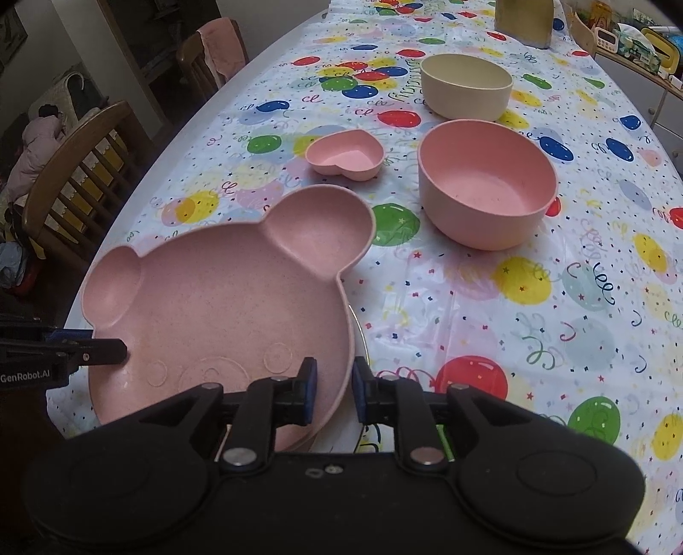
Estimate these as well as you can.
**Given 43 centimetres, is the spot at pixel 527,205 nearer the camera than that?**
Yes.

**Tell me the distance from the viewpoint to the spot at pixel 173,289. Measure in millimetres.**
197 millimetres.

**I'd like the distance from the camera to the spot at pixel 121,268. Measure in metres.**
0.202 metres.

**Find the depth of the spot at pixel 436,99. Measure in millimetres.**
296 millimetres.

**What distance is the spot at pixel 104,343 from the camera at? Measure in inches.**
6.4 inches.

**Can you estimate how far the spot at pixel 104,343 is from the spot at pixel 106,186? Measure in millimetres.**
1614 millimetres.

